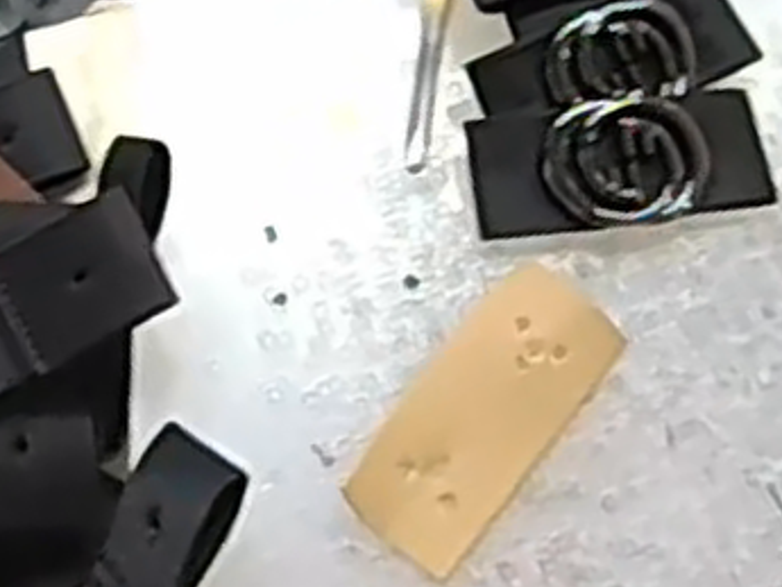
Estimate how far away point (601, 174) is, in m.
0.314
